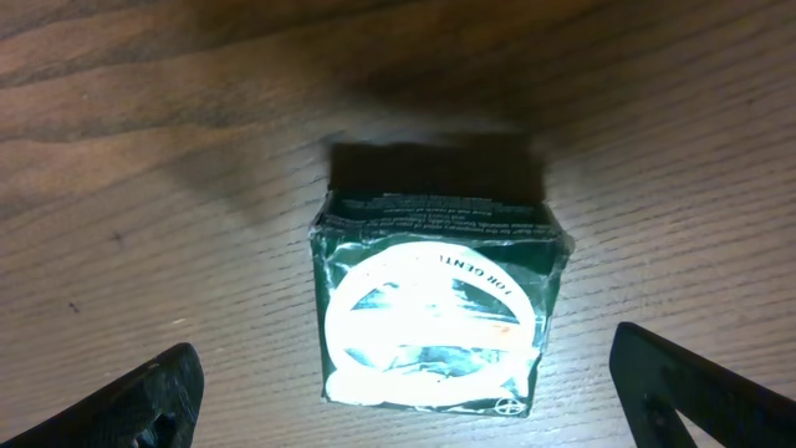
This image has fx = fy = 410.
Operator: Is the packet at <434, 305> further left than the gripper is? Return JSON.
Robot: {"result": false}
Operator: Find the distance between the packet at <434, 305> and the camera. (in cm) Return JSON.
Robot: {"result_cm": 10.5}
